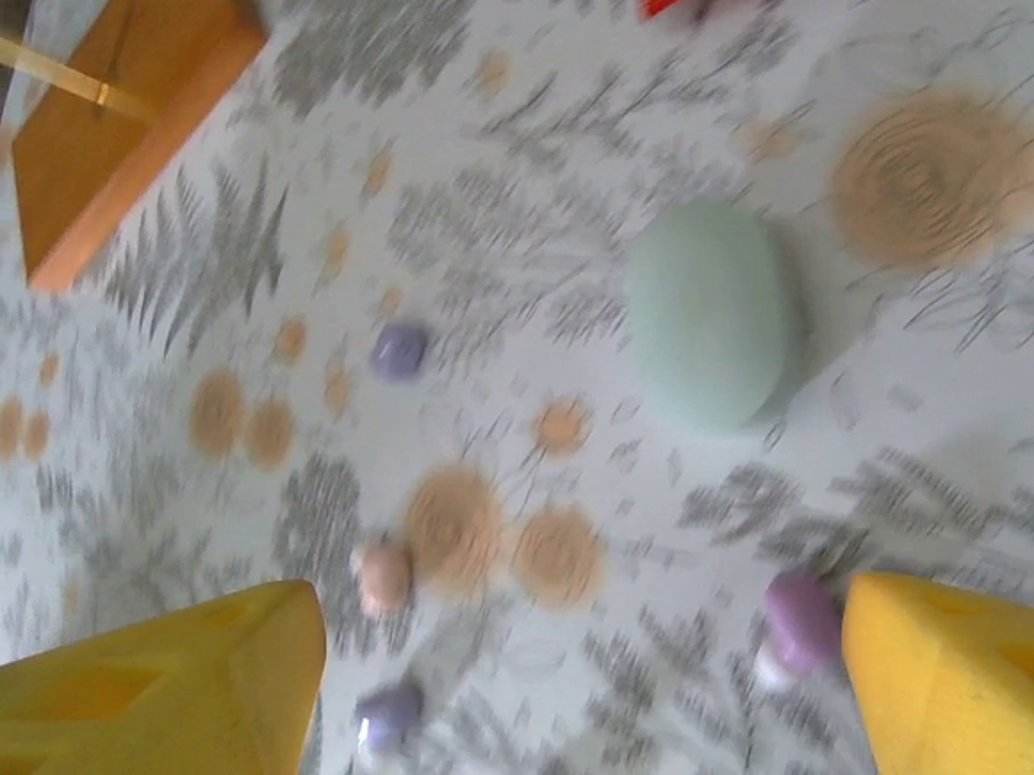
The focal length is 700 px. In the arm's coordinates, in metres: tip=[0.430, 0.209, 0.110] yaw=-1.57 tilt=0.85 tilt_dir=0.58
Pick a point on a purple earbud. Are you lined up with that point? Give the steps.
Purple earbud: at (797, 619)
Going straight down, the gripper lands at: (787, 563)
Error right in the picture ~ 0.004 m
Error up in the picture ~ -0.011 m
Picture right, in the arm's axes = (cos(yaw), sin(yaw)) = (cos(-1.57), sin(-1.57)) = (0.001, -1.000)
Picture up, in the arm's axes = (-sin(yaw), cos(yaw)) = (1.000, 0.001)
Move = error right * picture right + error up * picture up = 0.004 * (0.001, -1.000) + (-0.011) * (1.000, 0.001) = (-0.011, -0.004) m
New position = tip + move = (0.430, 0.209) + (-0.011, -0.004) = (0.419, 0.205) m
Distance to move = sqrt((-0.011)**2 + (-0.004)**2) = 0.012 m
Lined up (within 0.02 m)? 0.012 < 0.02, so yes
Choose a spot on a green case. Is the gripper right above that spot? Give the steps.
Green case: at (710, 316)
Going straight down, the gripper lands at: (787, 563)
Error right in the picture ~ -0.006 m
Error up in the picture ~ 0.059 m
Picture right, in the arm's axes = (cos(yaw), sin(yaw)) = (cos(-1.57), sin(-1.57)) = (0.001, -1.000)
Picture up, in the arm's axes = (-sin(yaw), cos(yaw)) = (1.000, 0.001)
Move = error right * picture right + error up * picture up = -0.006 * (0.001, -1.000) + 0.059 * (1.000, 0.001) = (0.059, 0.006) m
New position = tip + move = (0.430, 0.209) + (0.059, 0.006) = (0.489, 0.215) m
Distance to move = sqrt(0.059**2 + 0.006**2) = 0.059 m
Lined up (within 0.02 m)? 0.059 >= 0.02, so no
